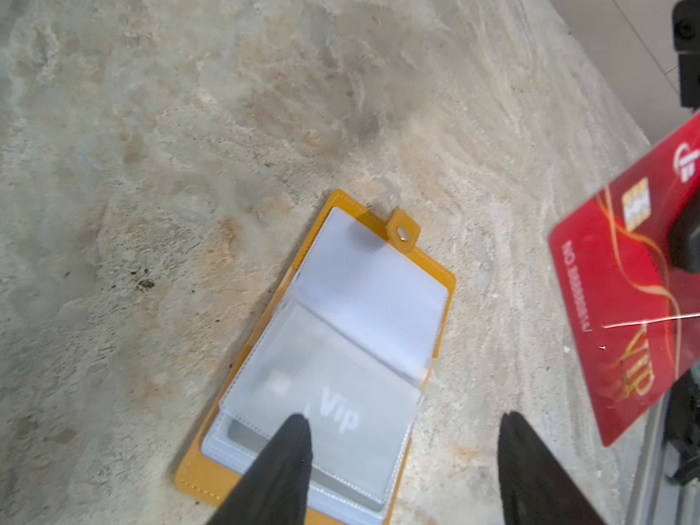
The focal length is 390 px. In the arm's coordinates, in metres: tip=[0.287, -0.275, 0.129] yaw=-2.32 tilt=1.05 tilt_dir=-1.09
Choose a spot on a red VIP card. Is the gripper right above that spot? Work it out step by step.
Red VIP card: pixel (635, 297)
Spot straight below the gripper: (267, 438)
Error right in the image ≈ 0.053 m
Error up in the image ≈ 0.030 m
Image right, in the arm's axes = (cos(yaw), sin(yaw)) = (cos(-2.32), sin(-2.32)) = (-0.681, -0.732)
Image up, in the arm's axes = (-sin(yaw), cos(yaw)) = (0.732, -0.681)
Move = error right · image right + error up · image up = 0.053 · (-0.681, -0.732) + 0.030 · (0.732, -0.681) = (-0.014, -0.059) m
Target = tip + move = (0.287, -0.275) + (-0.014, -0.059) = (0.273, -0.334) m
Length of the move = √((-0.014)² + (-0.059)²) = 0.061 m
Lined up (within 0.02 m)? 0.061 ≥ 0.02, so no
